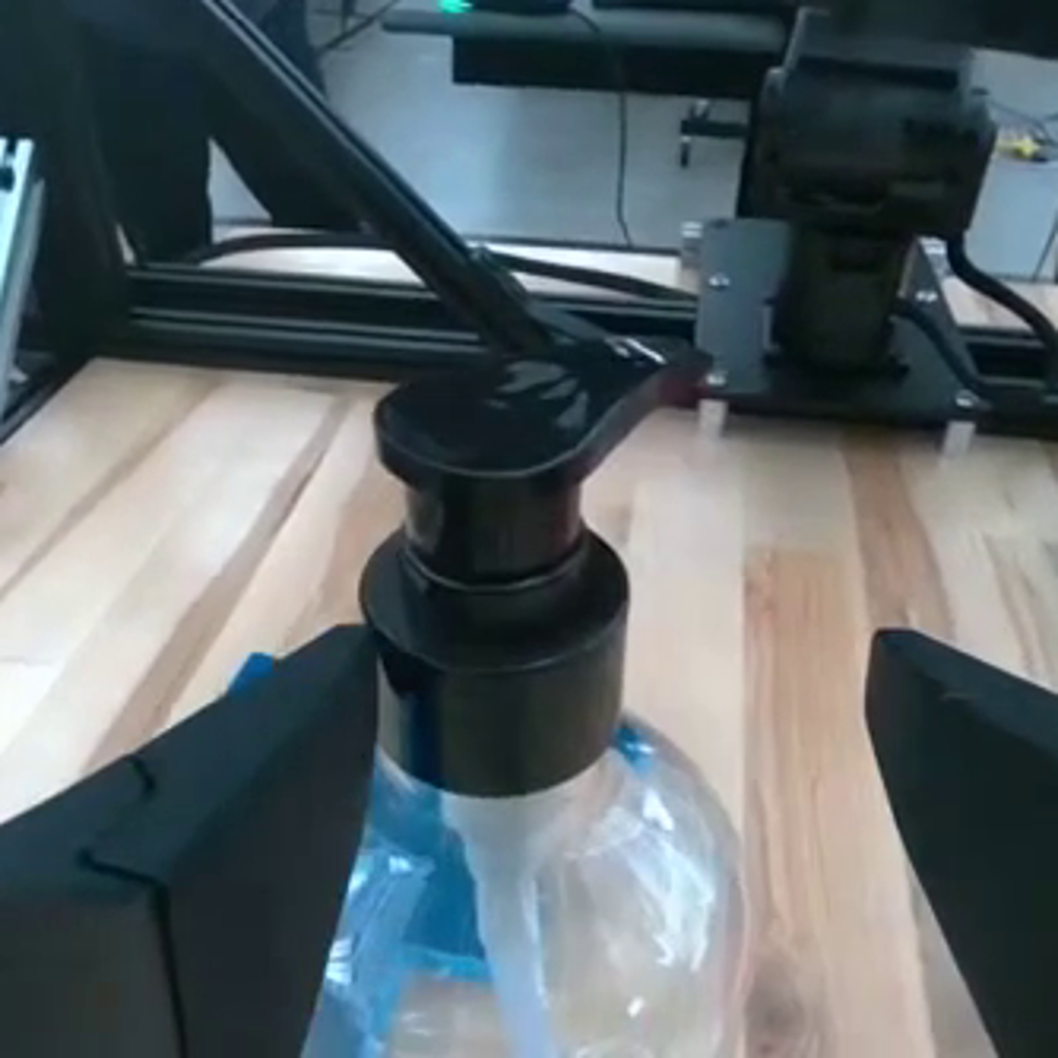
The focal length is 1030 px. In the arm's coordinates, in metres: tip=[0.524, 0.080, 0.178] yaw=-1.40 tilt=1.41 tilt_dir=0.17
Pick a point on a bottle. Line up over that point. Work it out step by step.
Bottle: pixel (543, 901)
Spot straight below the gripper: (602, 971)
Error right in the picture ≈ -0.008 m
Error up in the picture ≈ 0.004 m
Picture right, in the arm's axes = (cos(yaw), sin(yaw)) = (cos(-1.40), sin(-1.40)) = (0.170, -0.985)
Picture up, in the arm's axes = (-sin(yaw), cos(yaw)) = (0.985, 0.170)
Move = error right · picture right + error up · picture up = -0.008 · (0.170, -0.985) + 0.004 · (0.985, 0.170) = (0.003, 0.009) m
Target = tip + move = (0.524, 0.080) + (0.003, 0.009) = (0.527, 0.089) m
Distance to move = √(0.003² + 0.009²) = 0.009 m
Lined up to begin with (within 0.02 m)? 0.009 < 0.02, so yes
